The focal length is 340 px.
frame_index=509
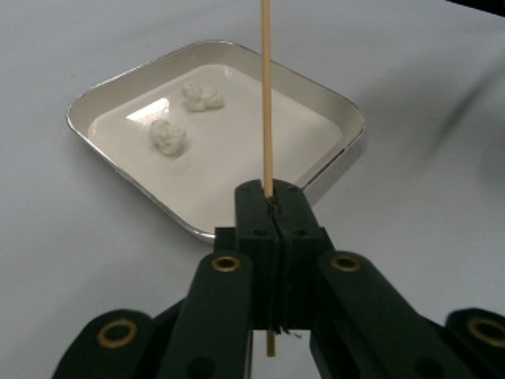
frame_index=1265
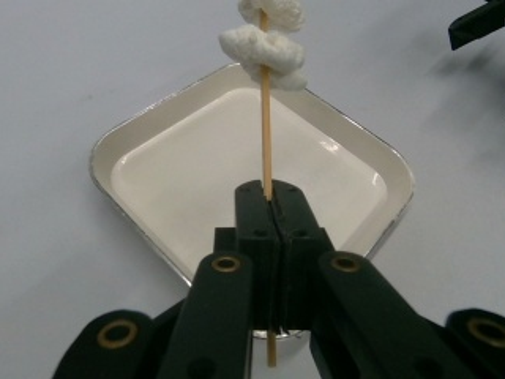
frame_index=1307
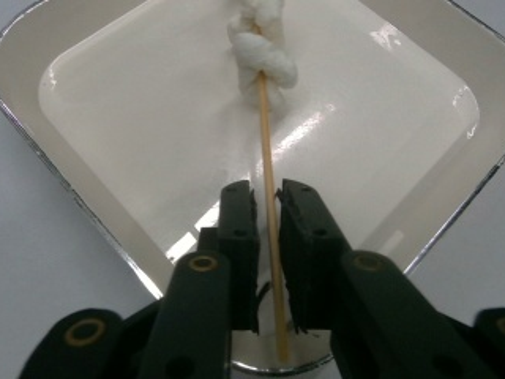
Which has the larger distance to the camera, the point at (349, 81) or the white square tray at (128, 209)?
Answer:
point at (349, 81)
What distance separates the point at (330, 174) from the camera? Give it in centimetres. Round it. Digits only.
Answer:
12
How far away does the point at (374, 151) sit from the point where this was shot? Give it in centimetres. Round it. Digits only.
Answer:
13
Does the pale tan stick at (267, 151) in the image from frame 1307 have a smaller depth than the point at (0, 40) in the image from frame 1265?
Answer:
yes
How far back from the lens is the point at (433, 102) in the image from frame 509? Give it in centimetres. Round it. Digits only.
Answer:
29
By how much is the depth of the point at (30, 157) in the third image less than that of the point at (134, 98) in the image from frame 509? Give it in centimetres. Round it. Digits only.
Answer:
13
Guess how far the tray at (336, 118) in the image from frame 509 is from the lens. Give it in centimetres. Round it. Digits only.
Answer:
25
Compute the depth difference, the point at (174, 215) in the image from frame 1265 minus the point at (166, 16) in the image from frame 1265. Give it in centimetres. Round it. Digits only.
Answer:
-11
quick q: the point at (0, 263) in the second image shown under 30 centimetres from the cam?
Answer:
yes
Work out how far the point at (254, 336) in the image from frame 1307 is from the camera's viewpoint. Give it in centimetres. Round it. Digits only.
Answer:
9
